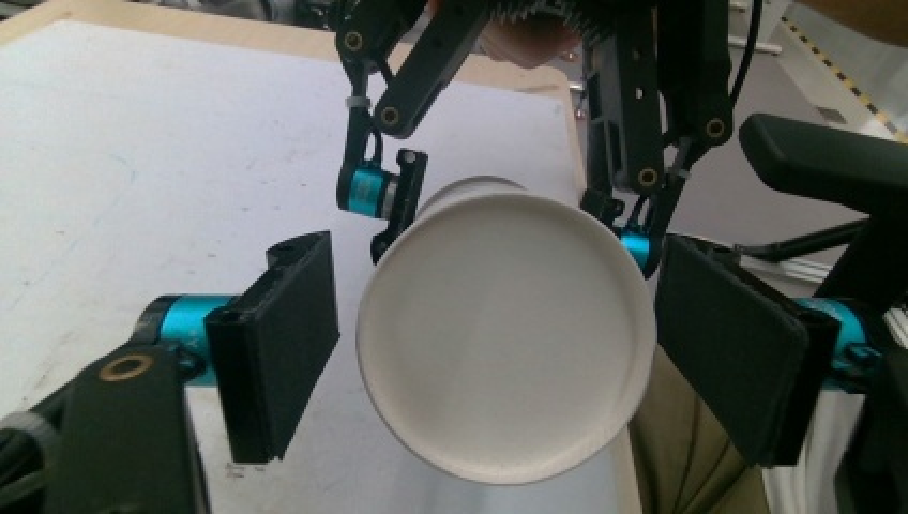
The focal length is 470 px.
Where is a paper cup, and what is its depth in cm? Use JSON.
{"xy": [506, 330], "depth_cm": 8.2}
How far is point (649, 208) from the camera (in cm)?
14.0
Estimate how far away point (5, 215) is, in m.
0.271
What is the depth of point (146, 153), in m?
0.326
